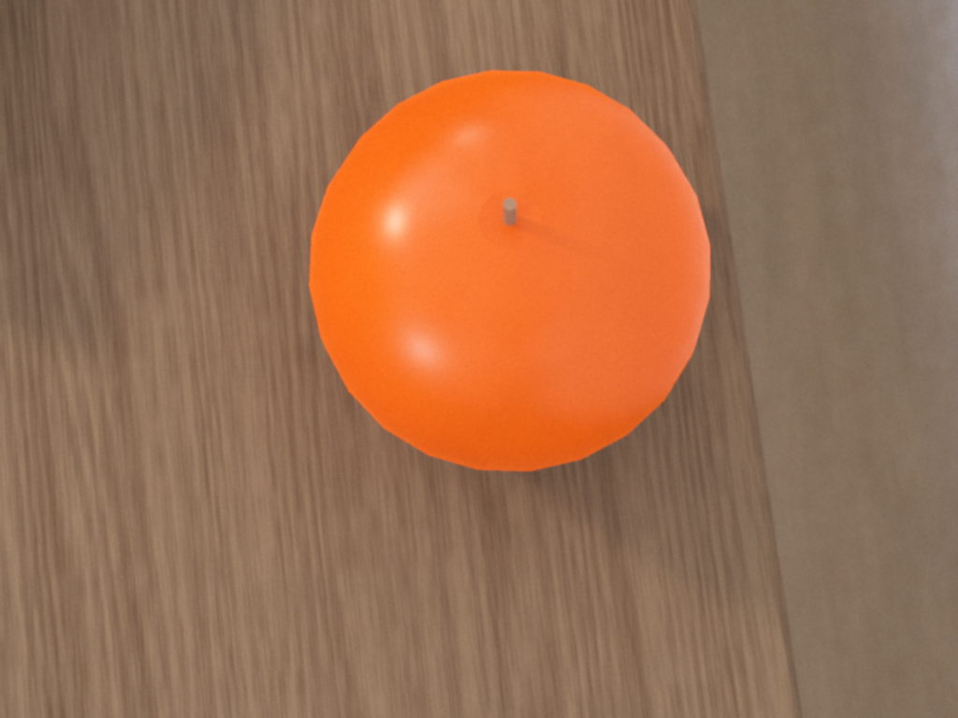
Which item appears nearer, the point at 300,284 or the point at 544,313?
the point at 544,313

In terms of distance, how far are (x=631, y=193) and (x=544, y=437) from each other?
5.1 cm

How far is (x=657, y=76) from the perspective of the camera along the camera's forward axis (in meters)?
0.48

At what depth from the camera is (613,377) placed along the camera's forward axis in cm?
40.0

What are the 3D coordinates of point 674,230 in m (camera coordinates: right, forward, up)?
(0.038, 0.405, 0.025)

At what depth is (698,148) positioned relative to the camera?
0.47 m

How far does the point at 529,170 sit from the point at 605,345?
0.04 meters

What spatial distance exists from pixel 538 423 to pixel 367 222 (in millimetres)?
52

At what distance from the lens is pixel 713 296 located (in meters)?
0.47

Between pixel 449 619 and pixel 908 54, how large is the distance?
251 mm

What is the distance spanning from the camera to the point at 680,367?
418 millimetres

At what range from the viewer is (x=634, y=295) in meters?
0.40

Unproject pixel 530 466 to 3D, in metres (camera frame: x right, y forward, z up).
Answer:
(0.011, 0.420, -0.022)

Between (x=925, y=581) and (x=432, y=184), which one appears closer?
(x=432, y=184)

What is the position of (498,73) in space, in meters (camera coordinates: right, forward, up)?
(0.004, 0.420, 0.058)

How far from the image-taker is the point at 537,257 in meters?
0.39

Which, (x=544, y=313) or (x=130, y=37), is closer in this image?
(x=544, y=313)

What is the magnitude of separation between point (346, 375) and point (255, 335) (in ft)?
0.18

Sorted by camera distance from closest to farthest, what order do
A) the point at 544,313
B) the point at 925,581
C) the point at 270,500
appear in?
the point at 544,313, the point at 270,500, the point at 925,581

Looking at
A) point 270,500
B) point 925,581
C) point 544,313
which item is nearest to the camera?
point 544,313

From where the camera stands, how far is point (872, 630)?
30.31 inches

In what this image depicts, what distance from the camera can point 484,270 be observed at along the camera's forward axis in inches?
15.39

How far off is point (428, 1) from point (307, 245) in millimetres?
65
